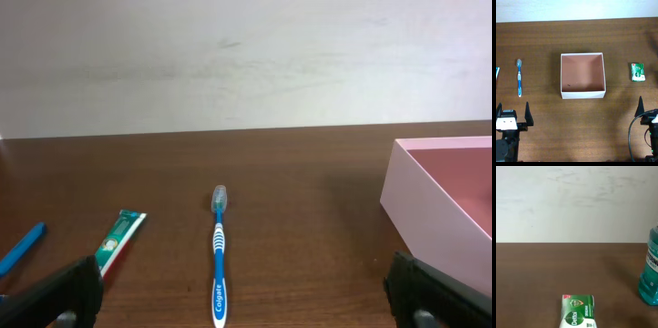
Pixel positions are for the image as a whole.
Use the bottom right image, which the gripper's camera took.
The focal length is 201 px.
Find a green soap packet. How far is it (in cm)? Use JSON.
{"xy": [578, 318], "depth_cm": 30.0}
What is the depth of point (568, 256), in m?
0.549
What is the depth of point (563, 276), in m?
0.458
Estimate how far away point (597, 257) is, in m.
0.552
